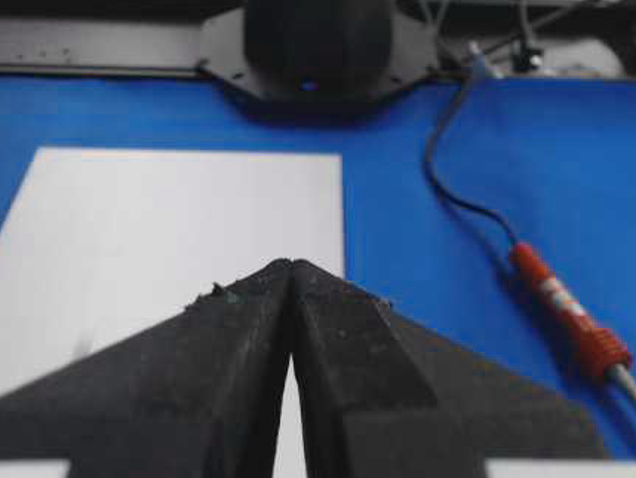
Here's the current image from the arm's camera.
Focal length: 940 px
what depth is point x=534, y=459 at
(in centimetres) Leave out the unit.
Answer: 7.1
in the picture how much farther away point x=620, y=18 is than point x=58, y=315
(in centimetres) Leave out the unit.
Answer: 31.9
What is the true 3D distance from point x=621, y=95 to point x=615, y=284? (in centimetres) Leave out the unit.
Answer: 23.8
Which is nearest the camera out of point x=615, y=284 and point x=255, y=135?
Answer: point x=615, y=284
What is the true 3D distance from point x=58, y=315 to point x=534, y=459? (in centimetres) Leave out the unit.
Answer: 45.0
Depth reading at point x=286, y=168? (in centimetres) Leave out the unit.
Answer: 62.7
